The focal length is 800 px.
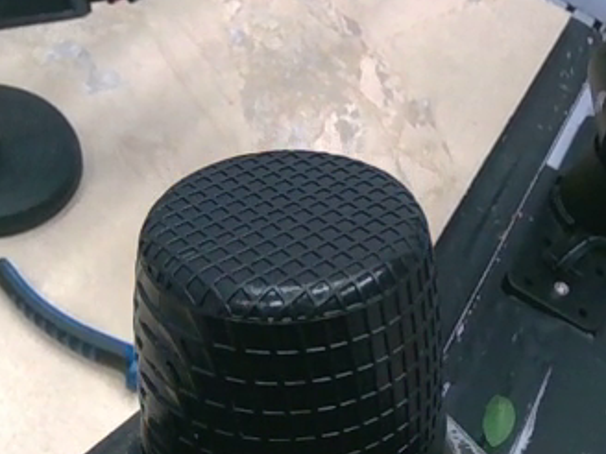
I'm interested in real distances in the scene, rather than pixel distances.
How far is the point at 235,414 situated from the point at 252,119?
1.566 feet

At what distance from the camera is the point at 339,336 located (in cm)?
8.8

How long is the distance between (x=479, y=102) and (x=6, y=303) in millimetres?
378

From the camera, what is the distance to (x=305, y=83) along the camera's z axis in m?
0.59

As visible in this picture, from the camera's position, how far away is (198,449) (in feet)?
0.32

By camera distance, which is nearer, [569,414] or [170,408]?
[170,408]

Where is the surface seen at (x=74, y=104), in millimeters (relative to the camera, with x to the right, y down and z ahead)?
(-147, -78, 531)

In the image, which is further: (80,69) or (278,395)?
(80,69)

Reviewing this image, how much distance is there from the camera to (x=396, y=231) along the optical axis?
96 mm

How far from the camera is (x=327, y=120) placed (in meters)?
0.57

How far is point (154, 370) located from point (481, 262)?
44.8 centimetres

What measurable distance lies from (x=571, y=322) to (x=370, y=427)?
440 mm

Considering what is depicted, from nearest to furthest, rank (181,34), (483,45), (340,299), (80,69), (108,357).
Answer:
(340,299) → (108,357) → (80,69) → (181,34) → (483,45)

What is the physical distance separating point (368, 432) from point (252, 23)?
21.82 inches

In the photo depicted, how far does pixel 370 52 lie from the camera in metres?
0.63

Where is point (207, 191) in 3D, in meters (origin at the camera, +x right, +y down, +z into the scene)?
(-0.012, -0.004, 0.101)

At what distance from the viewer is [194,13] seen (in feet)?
2.00

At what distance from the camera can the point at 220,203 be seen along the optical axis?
9.9 centimetres

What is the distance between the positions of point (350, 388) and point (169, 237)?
2.8 cm

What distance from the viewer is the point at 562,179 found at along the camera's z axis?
0.56 metres

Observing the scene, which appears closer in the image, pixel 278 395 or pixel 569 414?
pixel 278 395

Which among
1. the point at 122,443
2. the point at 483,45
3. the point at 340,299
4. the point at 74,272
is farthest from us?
the point at 483,45

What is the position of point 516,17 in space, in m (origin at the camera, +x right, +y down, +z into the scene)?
(0.187, -0.182, 0.702)
